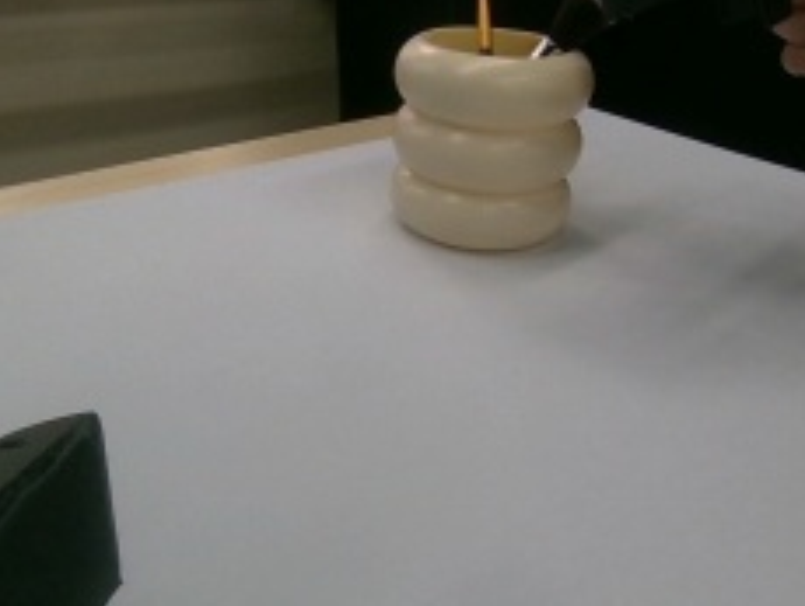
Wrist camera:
(1) What's the z-distance of the cream ribbed cup at (488, 141) from the camera (cm)? Leave out the unit.
Solution: 38
(2) the cream ribbed cup at (488, 141) how wide
Answer in cm. Leave out the unit.
Solution: 9
